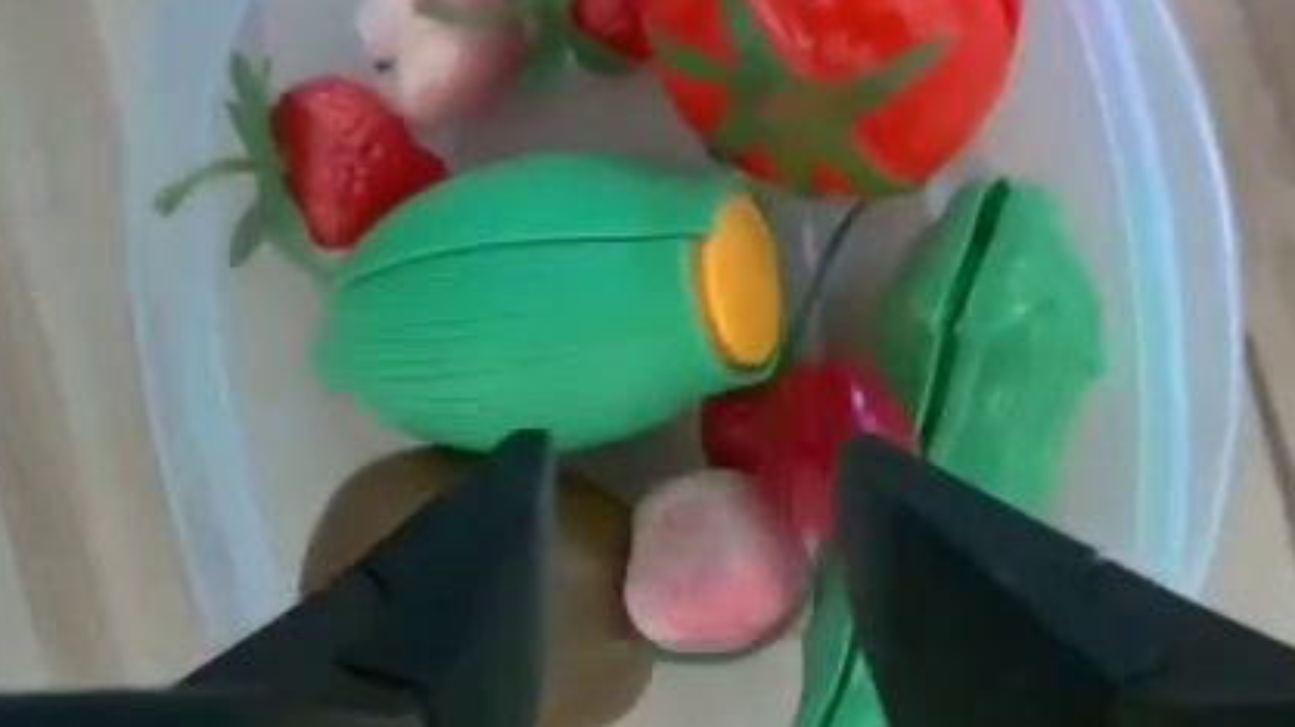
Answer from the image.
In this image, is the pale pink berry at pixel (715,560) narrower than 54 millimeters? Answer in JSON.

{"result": true}

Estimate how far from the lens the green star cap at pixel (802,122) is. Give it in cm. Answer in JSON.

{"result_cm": 14.0}

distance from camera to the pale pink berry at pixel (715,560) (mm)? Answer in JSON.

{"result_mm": 157}

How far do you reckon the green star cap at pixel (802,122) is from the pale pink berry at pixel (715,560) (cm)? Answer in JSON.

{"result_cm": 6.8}

